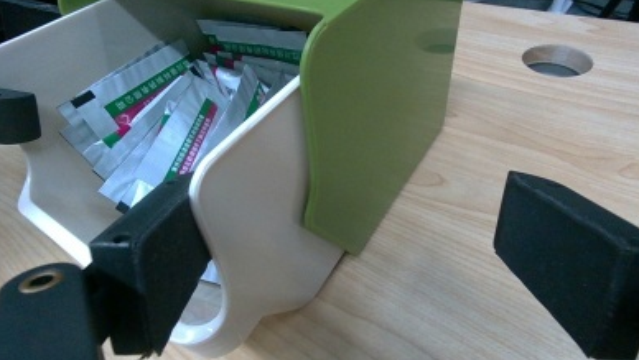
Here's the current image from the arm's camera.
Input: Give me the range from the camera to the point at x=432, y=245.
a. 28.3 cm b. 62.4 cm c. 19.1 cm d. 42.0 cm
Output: c
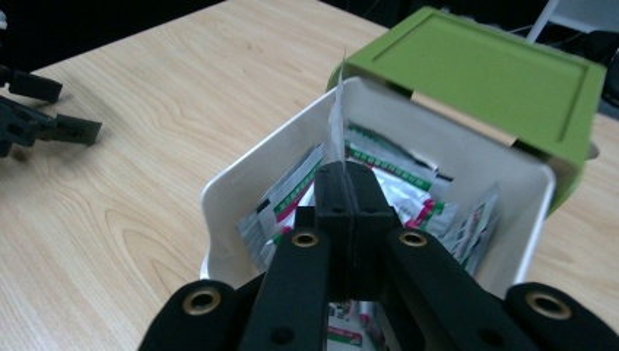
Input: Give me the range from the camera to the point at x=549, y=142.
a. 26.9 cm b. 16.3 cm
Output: b
